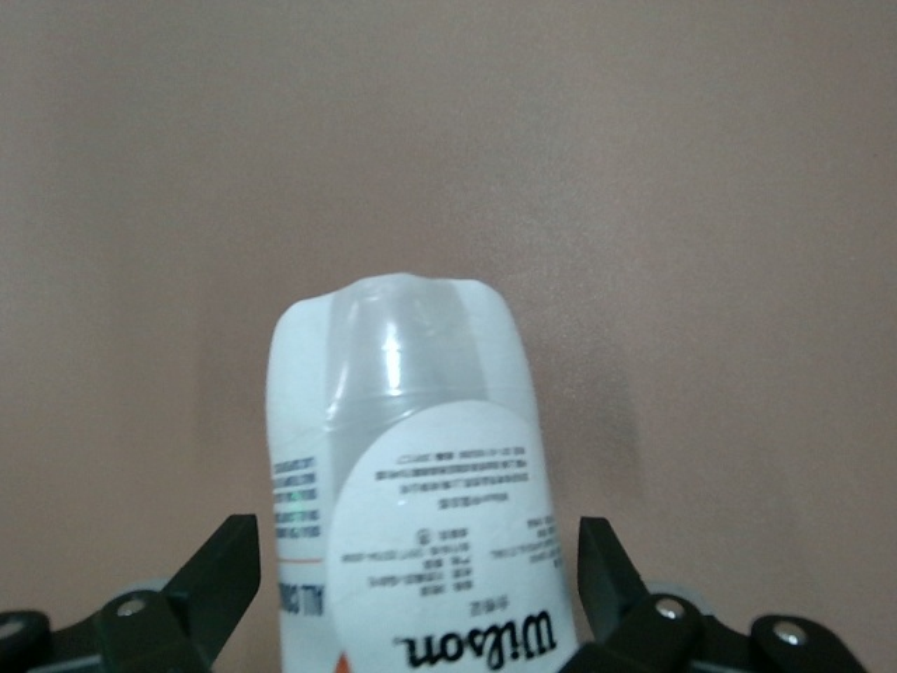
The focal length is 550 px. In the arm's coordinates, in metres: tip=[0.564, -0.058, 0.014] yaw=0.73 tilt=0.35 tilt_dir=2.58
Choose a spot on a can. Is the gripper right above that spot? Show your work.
Can: pixel (415, 492)
Going straight down, the gripper lands at: (418, 548)
Offset right in the picture ~ 0.009 m
Offset up in the picture ~ 0.017 m
Picture right, in the arm's axes = (cos(yaw), sin(yaw)) = (cos(0.73), sin(0.73)) = (0.745, 0.667)
Picture up, in the arm's axes = (-sin(yaw), cos(yaw)) = (-0.667, 0.745)
Move = offset right * picture right + offset up * picture up = 0.009 * (0.745, 0.667) + 0.017 * (-0.667, 0.745) = (-0.005, 0.019) m
Target = tip + move = (0.564, -0.058) + (-0.005, 0.019) = (0.559, -0.039) m
Distance to move = sqrt((-0.005)**2 + 0.019**2) = 0.01965 m
Lined up (within 0.02 m)? 0.01965 < 0.02, so yes
